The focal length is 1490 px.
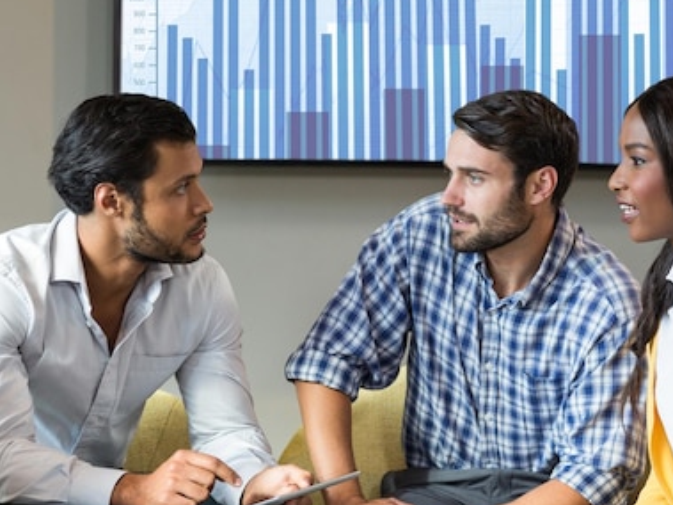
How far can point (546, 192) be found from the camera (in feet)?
9.32

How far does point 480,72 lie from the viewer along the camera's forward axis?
11.5 ft

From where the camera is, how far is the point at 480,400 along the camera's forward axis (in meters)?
2.85

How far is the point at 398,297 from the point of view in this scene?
2.90m

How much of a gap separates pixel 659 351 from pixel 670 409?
11 cm

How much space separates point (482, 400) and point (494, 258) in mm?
271

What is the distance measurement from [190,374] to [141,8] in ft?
3.30

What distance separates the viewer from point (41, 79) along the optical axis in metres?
3.50

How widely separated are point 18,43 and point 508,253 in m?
1.35

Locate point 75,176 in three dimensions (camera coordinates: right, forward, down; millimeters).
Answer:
(-477, 2707, -138)

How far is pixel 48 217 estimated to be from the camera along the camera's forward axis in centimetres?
351

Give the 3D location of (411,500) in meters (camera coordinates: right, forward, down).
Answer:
(0.14, 2.80, 0.46)

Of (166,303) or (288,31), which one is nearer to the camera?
(166,303)

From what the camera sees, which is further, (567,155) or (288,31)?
(288,31)

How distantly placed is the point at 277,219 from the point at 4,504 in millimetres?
1206

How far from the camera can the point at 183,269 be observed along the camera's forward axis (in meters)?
2.83

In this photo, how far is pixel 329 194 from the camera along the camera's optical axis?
3.54 meters

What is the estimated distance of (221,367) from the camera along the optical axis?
2854 mm

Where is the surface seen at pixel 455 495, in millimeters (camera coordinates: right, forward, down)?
(223, 2811, 454)

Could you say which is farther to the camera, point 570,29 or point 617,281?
point 570,29

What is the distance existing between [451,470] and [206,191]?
1019mm
